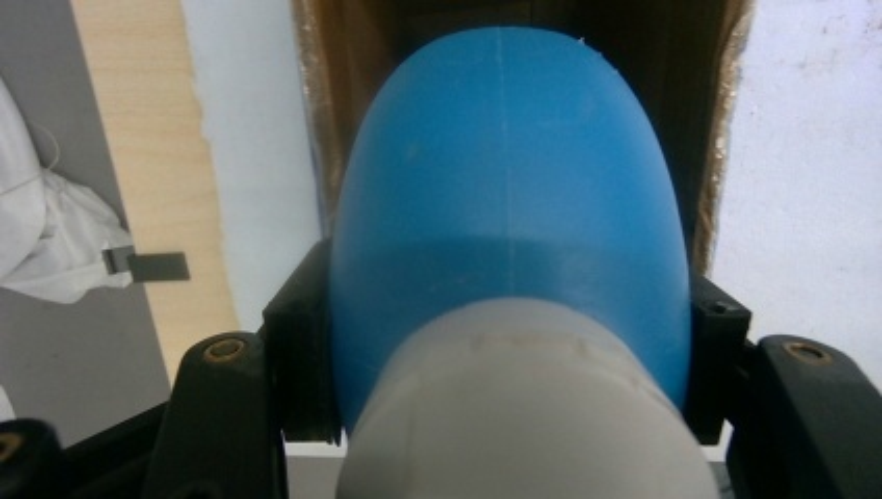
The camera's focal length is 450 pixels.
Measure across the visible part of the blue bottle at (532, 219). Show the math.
Physical span: about 6.0 cm
Opposite edges: (333, 235), (674, 209)
Span in the image = sqrt((674 - 333)^2 + (235 - 209)^2) = 342 px
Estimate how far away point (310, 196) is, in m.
0.286
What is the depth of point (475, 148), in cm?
7.3
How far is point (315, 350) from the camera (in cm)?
7.7
